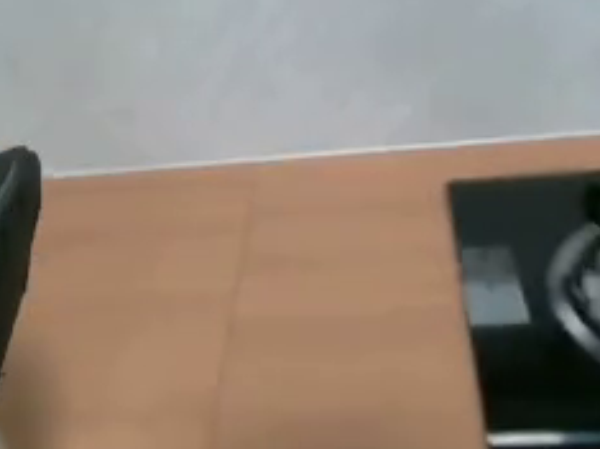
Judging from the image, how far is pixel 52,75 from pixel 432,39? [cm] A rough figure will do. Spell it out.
Thirty-nine centimetres
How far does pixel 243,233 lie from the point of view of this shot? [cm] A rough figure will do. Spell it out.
Seventy-six centimetres
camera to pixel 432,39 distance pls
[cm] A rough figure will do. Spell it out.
Eighty centimetres
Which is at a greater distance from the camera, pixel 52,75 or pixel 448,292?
Pixel 52,75
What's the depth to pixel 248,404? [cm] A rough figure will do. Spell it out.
Sixty centimetres
